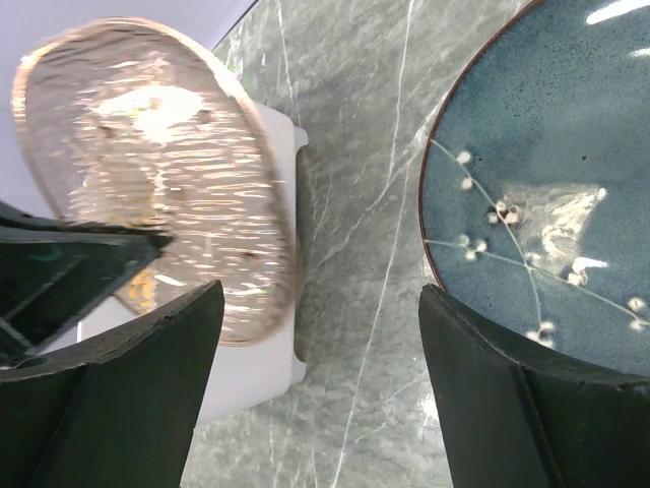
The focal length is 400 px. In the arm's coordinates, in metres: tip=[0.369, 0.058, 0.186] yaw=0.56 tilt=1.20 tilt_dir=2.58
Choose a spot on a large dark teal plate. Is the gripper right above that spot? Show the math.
Large dark teal plate: pixel (546, 112)
Going straight down, the gripper lands at: (495, 291)
Gap right in the image ≈ 0.035 m
Gap up in the image ≈ 0.102 m
Image right, in the arm's axes = (cos(yaw), sin(yaw)) = (cos(0.56), sin(0.56)) = (0.847, 0.531)
Image up, in the arm's axes = (-sin(yaw), cos(yaw)) = (-0.531, 0.847)
Move = gap right * image right + gap up * image up = 0.035 * (0.847, 0.531) + 0.102 * (-0.531, 0.847) = (-0.025, 0.105) m
Target = tip + move = (0.369, 0.058) + (-0.025, 0.105) = (0.344, 0.163) m
Length of the move = sqrt((-0.025)^2 + 0.105^2) = 0.108 m
Lined up (within 0.02 m)? 0.108 >= 0.02, so no
